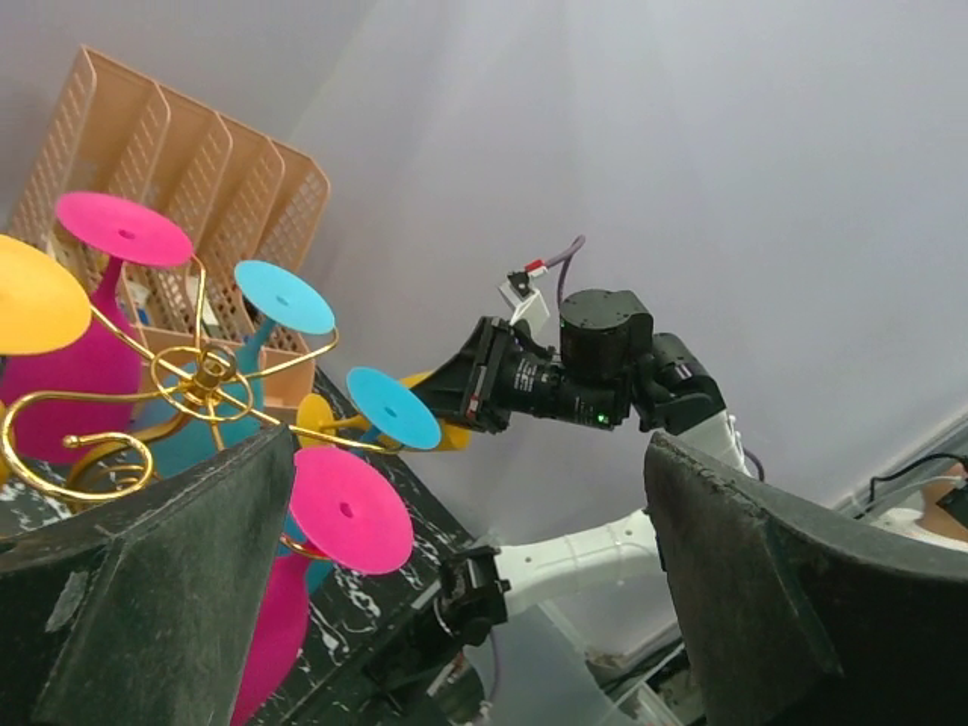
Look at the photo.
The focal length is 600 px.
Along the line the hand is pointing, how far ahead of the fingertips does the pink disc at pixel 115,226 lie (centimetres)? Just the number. 21.1
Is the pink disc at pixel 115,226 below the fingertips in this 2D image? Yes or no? No
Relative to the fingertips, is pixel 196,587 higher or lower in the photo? Lower
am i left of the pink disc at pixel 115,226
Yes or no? No
